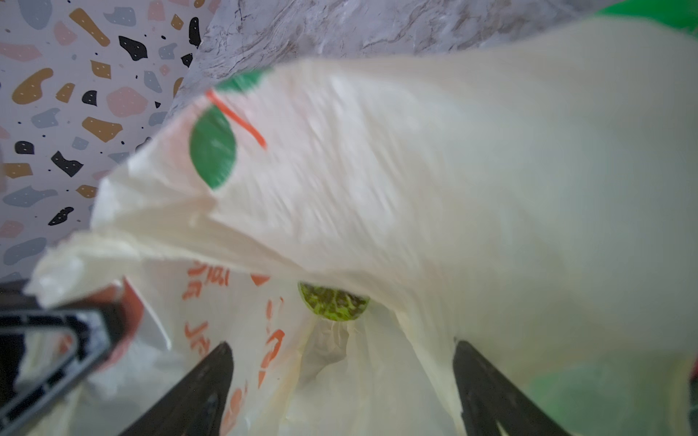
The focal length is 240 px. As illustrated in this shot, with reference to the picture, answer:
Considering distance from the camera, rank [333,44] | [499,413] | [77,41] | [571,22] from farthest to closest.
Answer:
[77,41] > [333,44] > [571,22] > [499,413]

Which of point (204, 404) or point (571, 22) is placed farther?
point (571, 22)

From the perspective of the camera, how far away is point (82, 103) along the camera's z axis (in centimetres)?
42.5

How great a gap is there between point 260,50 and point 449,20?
0.958 feet

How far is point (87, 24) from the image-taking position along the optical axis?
391 mm

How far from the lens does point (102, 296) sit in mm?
103

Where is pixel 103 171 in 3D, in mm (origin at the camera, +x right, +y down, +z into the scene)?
(-485, -84, 491)

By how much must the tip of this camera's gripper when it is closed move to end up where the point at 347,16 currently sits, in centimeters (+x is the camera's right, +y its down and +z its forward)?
(0.7, -32.3, 26.1)

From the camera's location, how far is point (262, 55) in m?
0.40

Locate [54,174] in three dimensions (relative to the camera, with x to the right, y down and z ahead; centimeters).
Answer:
(-52.1, -7.0, 43.8)

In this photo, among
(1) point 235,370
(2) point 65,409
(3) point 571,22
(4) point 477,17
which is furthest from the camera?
(4) point 477,17

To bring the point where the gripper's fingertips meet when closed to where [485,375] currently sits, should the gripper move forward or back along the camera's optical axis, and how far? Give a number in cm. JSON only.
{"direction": "back", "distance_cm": 2.0}

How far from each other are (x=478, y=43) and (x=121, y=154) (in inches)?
25.91

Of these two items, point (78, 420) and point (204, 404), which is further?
point (78, 420)

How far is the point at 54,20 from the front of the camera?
36.5 centimetres

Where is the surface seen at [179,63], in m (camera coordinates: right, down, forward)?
(-0.345, -0.300, 0.510)

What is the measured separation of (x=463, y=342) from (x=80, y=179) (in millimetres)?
679

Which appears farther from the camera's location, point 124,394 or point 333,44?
point 333,44

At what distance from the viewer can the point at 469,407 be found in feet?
0.27

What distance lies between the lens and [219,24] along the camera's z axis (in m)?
0.45

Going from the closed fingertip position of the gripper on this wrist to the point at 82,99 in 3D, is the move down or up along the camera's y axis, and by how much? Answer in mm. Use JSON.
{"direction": "up", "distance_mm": 241}

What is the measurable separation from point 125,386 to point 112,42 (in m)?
0.56

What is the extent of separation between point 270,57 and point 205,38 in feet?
0.56

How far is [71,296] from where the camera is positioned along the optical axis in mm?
100

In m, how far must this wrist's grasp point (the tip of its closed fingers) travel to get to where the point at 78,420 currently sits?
0.11

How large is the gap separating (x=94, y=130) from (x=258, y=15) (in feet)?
1.20

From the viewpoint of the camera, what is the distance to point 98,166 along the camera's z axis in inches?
19.01
